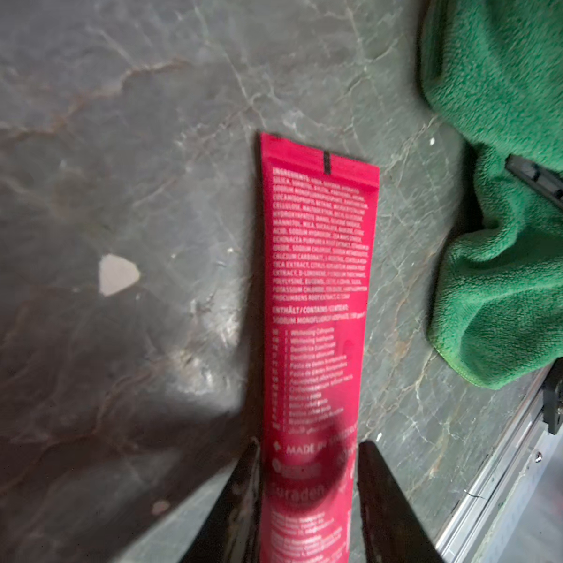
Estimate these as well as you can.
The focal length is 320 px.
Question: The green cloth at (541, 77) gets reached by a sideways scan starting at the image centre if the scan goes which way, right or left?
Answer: Right.

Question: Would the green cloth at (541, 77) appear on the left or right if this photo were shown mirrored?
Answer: Left.

